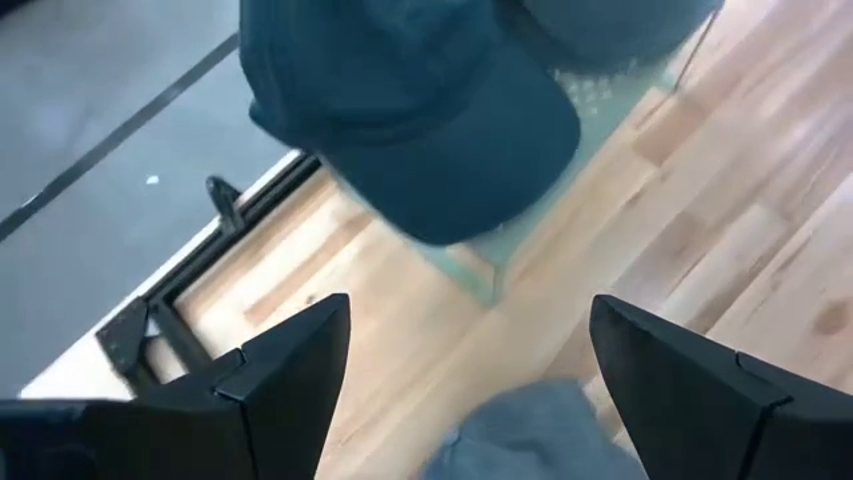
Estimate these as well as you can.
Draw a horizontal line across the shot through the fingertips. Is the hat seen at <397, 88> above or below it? above
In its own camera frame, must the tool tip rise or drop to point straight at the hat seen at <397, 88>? up
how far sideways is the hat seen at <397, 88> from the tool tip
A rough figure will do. left 28 millimetres
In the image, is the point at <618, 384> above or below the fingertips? below
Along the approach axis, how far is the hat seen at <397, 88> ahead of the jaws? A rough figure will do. roughly 161 millimetres
